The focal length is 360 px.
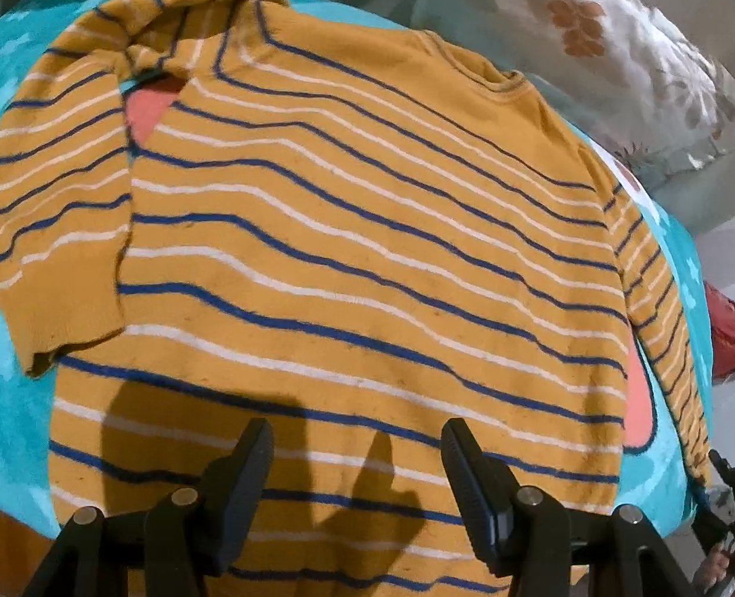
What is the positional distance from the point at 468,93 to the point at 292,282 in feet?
0.794

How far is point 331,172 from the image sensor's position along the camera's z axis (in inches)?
8.10

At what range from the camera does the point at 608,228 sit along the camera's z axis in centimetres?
30.7

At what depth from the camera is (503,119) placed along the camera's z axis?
0.293 m

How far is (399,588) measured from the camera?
0.142 metres

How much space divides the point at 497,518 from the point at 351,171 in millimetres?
197

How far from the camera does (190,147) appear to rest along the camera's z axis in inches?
7.17

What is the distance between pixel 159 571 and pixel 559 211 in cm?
33.9

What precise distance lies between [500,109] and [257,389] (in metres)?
0.318

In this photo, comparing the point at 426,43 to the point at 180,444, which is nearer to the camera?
the point at 180,444

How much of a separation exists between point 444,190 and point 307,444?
181 millimetres

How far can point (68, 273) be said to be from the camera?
13.4 centimetres

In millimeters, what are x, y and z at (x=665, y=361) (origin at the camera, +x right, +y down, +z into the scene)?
(320, 58, 287)

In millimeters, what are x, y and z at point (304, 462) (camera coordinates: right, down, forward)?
(-28, 74, 152)

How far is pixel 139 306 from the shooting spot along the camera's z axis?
145 mm

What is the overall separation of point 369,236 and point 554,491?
199mm

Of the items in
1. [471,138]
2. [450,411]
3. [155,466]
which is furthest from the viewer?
[471,138]

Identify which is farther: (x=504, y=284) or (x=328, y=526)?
(x=504, y=284)

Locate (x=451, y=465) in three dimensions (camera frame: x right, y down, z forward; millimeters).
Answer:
(25, 50, 99)

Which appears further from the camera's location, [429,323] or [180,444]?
[429,323]

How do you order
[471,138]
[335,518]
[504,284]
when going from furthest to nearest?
[471,138], [504,284], [335,518]

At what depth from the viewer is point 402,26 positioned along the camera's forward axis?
0.324 m

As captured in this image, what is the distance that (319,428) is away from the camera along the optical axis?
0.523 feet
